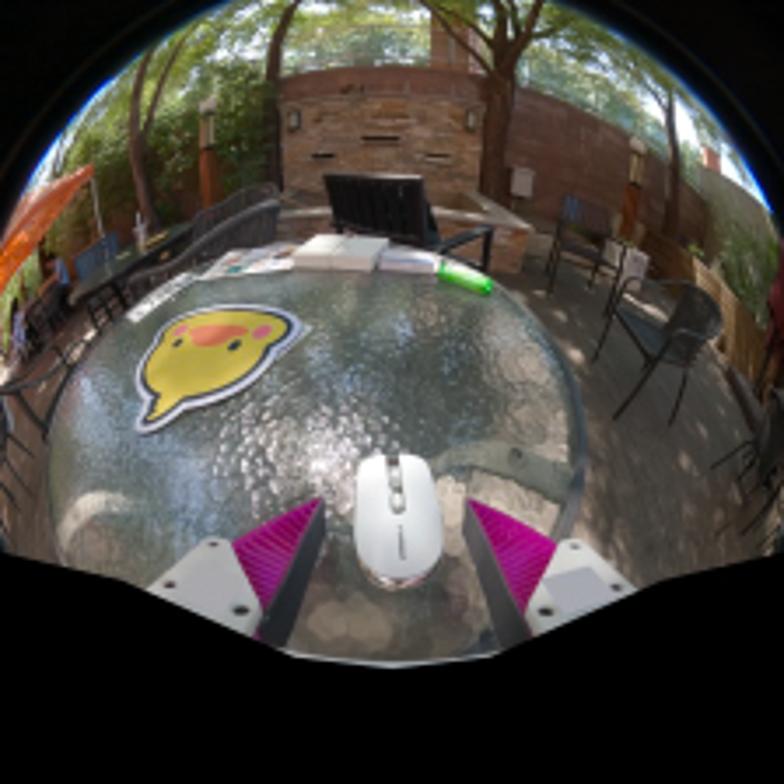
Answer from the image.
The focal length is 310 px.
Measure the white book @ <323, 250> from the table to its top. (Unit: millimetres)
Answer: Its top is 26 mm up.
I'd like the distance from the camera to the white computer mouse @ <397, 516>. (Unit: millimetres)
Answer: It's about 185 mm away.
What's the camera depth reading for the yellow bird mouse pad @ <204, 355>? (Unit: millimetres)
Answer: 327 mm or so.
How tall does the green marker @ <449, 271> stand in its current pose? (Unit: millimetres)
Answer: It stands 16 mm high.
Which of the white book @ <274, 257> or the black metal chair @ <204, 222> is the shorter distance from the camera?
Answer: It looks like the white book is nearer.
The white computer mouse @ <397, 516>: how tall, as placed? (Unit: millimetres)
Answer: I'd say 25 mm.
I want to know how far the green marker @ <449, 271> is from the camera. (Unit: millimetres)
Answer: About 479 mm.
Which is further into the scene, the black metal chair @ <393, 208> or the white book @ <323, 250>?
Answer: the black metal chair
